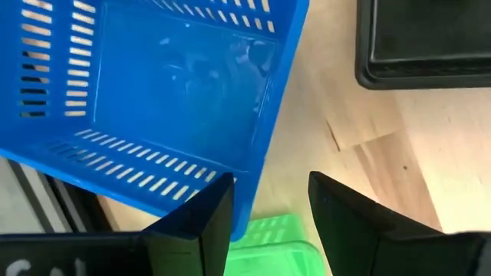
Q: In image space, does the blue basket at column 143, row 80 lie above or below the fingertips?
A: Above.
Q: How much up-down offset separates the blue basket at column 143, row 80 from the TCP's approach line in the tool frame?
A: Up: 3.6 centimetres.
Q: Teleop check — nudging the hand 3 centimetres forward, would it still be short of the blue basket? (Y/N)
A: Y.
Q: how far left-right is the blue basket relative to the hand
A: Left: 8.2 centimetres.
